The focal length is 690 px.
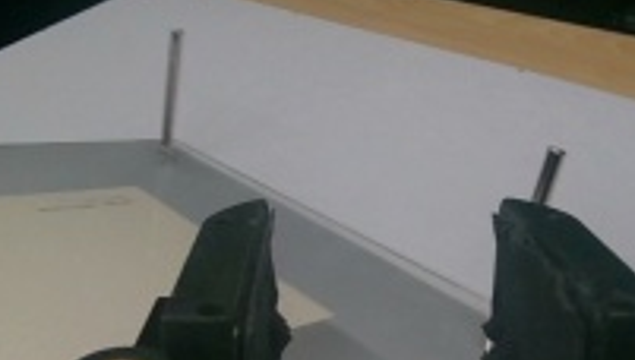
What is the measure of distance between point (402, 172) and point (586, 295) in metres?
0.266

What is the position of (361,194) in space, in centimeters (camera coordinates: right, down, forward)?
(2.1, 0.7, 32.7)

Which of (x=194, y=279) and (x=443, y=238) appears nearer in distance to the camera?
(x=194, y=279)

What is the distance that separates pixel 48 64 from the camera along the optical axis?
528mm

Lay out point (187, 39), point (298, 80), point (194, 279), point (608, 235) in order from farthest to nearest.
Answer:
point (187, 39) > point (298, 80) > point (608, 235) > point (194, 279)

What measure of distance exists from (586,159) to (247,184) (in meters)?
0.162

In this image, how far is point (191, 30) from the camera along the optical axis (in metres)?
0.534

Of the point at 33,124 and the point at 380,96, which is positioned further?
the point at 33,124

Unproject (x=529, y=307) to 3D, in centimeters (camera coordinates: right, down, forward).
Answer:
(2.7, 1.6, 8.5)

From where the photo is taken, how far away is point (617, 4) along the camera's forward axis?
184.4 cm

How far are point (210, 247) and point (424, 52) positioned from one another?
369 millimetres

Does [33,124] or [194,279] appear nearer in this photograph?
[194,279]

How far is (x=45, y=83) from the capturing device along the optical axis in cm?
50.1

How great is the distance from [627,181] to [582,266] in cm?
24.8

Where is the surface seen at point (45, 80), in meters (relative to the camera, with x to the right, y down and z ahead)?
(-0.198, -0.072, 0.504)

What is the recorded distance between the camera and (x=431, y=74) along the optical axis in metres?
0.410

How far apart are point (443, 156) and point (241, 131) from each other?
12.1 cm

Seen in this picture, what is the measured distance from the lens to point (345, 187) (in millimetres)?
334

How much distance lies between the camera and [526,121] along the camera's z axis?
0.354m

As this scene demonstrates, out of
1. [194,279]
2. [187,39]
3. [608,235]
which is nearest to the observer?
[194,279]

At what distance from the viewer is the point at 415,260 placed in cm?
28.4

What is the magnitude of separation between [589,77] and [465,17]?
0.413 ft

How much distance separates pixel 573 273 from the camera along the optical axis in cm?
7.7
